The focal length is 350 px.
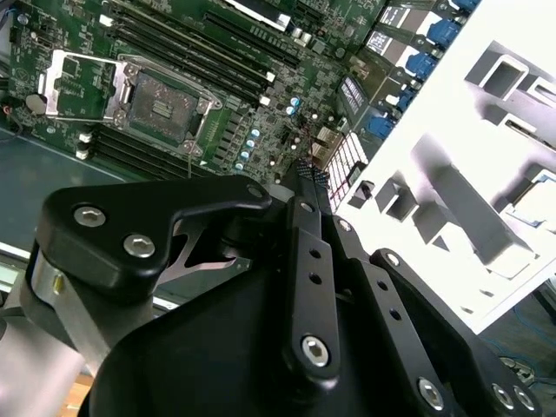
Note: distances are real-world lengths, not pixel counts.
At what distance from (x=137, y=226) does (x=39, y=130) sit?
0.360m

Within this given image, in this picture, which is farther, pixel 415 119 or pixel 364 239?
pixel 364 239

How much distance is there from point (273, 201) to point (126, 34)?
10.54 inches

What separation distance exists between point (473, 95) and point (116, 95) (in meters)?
0.343

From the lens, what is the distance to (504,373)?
0.081m

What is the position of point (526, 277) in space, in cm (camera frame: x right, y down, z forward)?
(33.9, 9.6, 46.3)

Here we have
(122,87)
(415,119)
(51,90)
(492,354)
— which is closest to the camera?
(492,354)

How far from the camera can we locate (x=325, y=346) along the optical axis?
0.213ft

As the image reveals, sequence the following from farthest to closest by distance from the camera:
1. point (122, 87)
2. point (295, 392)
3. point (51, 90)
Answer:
point (122, 87) → point (51, 90) → point (295, 392)

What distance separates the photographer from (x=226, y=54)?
0.308 m

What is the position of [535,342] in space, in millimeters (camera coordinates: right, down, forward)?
(1328, 697, 1746)

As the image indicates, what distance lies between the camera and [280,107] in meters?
0.332

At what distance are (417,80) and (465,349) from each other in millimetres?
166

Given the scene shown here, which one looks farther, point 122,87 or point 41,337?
point 41,337

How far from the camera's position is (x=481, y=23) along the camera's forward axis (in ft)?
0.520

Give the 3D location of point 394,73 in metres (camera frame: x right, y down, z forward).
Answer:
(0.073, -0.083, 0.213)

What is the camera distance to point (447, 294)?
0.485m

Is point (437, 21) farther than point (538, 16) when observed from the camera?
No

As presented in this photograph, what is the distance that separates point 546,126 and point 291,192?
351 mm

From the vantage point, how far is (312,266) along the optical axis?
0.086m

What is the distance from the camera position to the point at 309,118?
13.23 inches

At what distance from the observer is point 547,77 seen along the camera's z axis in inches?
12.39

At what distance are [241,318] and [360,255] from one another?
2.03 inches
